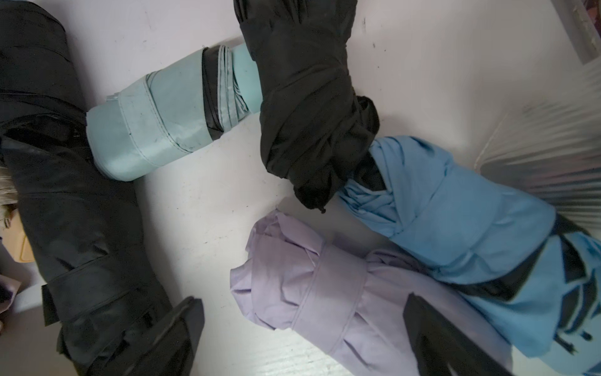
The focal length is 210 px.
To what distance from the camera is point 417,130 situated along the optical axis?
171 millimetres

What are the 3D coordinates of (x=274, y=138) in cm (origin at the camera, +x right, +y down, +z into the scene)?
(-1.5, -2.8, 12.6)

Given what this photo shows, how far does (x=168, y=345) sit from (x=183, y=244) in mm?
132

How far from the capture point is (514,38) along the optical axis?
0.542 ft

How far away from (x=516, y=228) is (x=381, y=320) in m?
0.082

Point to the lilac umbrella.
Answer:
[302,293]

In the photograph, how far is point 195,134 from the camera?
0.567 ft

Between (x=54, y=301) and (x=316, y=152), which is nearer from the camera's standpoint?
(x=316, y=152)

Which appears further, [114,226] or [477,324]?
[114,226]

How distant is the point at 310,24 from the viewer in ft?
0.429

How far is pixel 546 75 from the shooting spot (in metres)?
0.160

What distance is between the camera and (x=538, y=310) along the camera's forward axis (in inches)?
4.13

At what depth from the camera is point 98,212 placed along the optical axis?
0.517 ft

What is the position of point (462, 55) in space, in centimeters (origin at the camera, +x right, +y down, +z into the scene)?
(13.2, -10.1, 17.0)

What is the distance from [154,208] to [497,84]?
313 mm

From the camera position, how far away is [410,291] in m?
0.118

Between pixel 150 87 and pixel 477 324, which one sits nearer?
pixel 477 324

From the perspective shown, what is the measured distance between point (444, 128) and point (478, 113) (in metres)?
0.027
